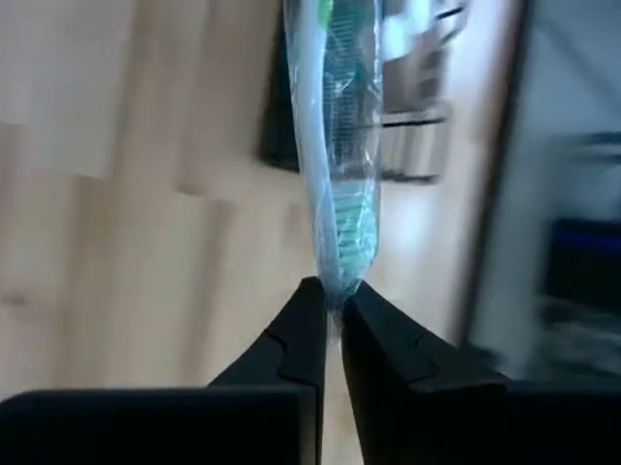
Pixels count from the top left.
depth to the surface at (313, 184) (mm) = 97
estimated 3D distance, the surface at (459, 30) to the green brush located at (338, 141) (mm) = 403
the green brush located at (338, 141) depth estimate (mm) = 99
distance from camera to the surface at (286, 147) (mm) = 312
